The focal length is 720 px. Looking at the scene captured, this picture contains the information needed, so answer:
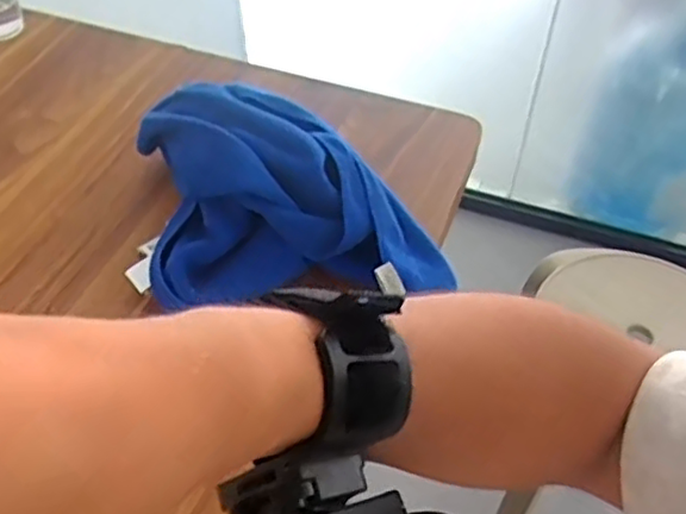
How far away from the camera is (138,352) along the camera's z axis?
0.165 m

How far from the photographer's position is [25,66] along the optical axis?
726 millimetres

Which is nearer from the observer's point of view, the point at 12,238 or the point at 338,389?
the point at 338,389

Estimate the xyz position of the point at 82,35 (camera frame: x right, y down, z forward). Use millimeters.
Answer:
(-277, -237, 767)

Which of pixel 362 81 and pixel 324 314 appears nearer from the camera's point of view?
pixel 324 314

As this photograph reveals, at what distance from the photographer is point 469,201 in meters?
1.622

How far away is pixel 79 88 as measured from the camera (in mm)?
703

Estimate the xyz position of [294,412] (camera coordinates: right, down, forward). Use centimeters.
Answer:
(-1.2, 4.0, 18.6)

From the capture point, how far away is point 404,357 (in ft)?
0.720

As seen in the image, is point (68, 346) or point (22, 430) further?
point (68, 346)

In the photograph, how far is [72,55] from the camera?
73.9 cm

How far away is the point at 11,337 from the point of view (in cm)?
14.9

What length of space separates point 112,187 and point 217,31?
112.4cm

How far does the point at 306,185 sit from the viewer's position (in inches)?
19.66

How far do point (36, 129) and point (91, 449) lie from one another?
590 millimetres

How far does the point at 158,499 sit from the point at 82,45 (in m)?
0.700

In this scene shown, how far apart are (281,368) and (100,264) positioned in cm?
39.7

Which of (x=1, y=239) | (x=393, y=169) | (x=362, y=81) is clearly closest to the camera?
(x=1, y=239)

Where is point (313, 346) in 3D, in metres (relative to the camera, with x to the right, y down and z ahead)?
(-0.008, 0.025, 0.199)

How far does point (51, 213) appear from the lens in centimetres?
58.5

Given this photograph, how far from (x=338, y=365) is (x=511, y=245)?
150.8 cm

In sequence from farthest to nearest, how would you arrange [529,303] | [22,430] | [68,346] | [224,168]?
[224,168]
[529,303]
[68,346]
[22,430]

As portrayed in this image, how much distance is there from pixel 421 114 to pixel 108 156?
0.284 meters
